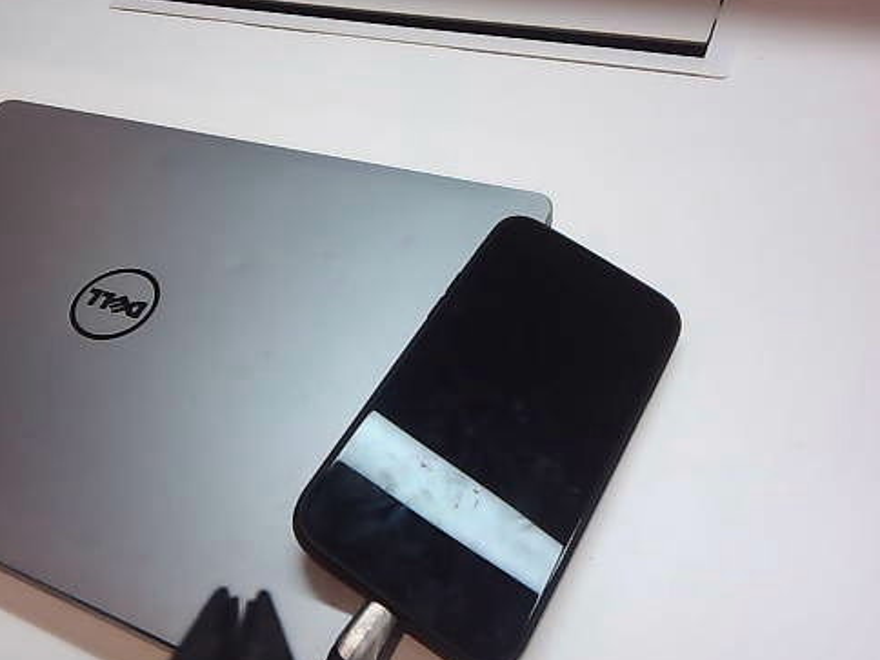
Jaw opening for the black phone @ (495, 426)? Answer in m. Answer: 0.080
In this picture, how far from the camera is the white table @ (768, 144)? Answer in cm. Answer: 38.3
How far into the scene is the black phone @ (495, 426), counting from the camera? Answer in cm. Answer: 28.1
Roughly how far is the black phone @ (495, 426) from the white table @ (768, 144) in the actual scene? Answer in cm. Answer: 21.2
